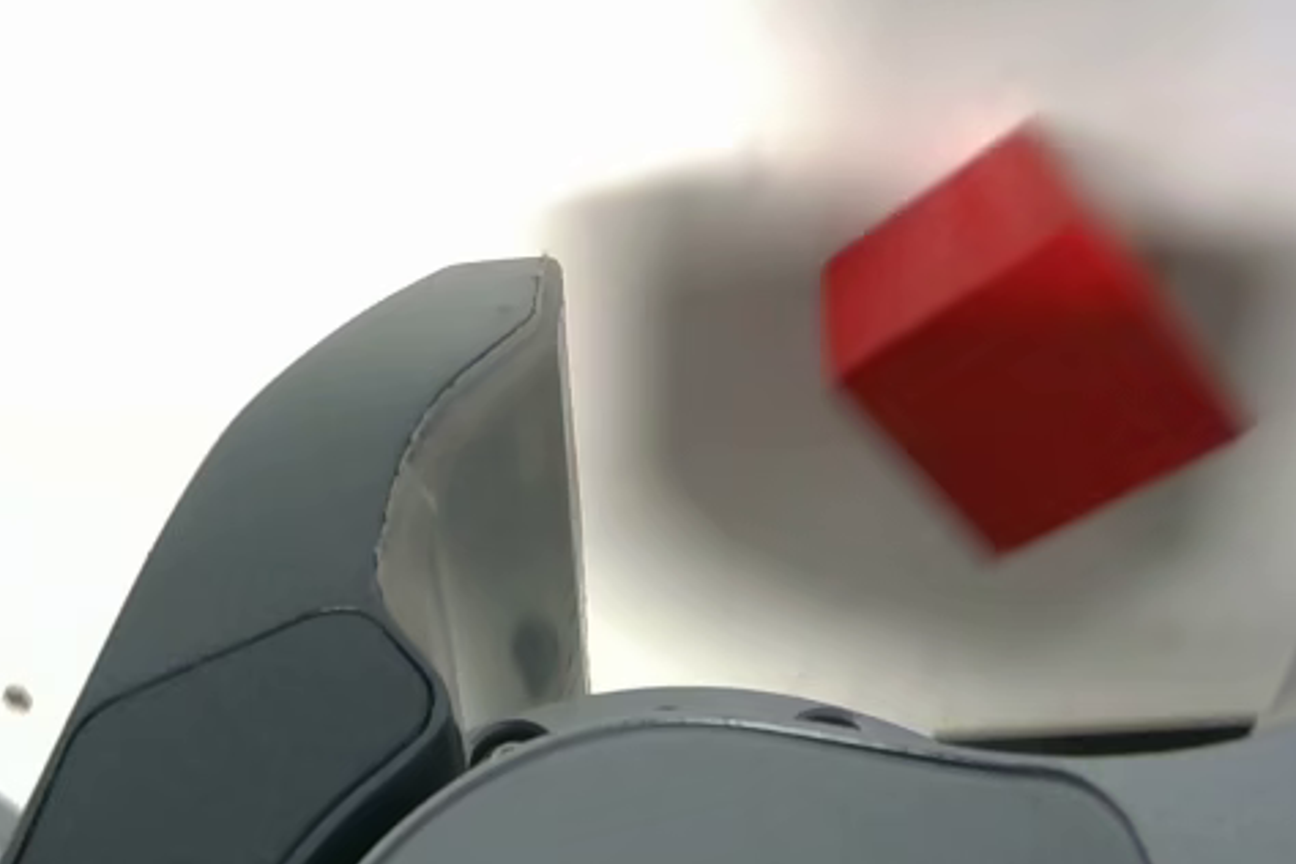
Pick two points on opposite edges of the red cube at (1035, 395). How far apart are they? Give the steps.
Physical size ≈ 5.3 cm
Endpoints: (905, 207), (1109, 501)
Size in the image = sqrt((1109 - 905)^2 + (501 - 207)^2) = 358 px
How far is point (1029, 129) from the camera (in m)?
0.164
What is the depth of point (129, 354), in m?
0.223
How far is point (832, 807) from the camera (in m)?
0.056
